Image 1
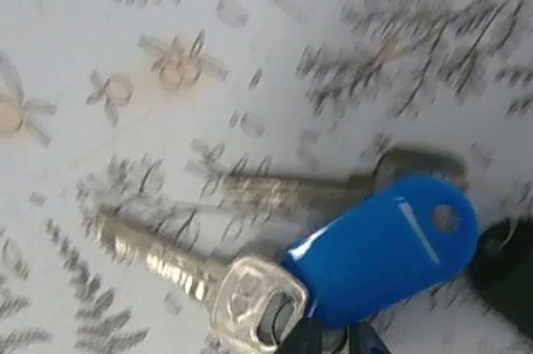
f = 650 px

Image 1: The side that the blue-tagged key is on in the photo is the right.
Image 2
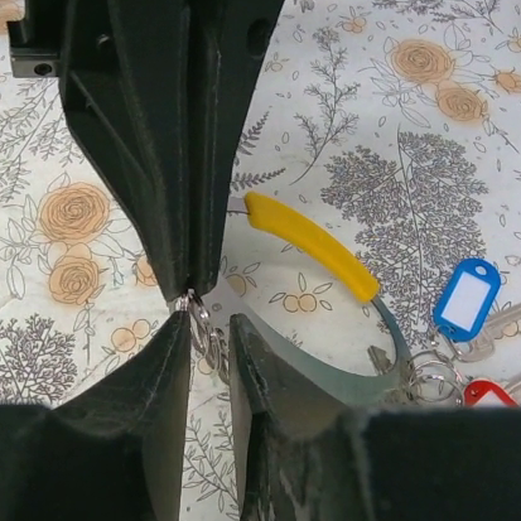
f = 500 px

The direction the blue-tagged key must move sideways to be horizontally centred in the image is left.
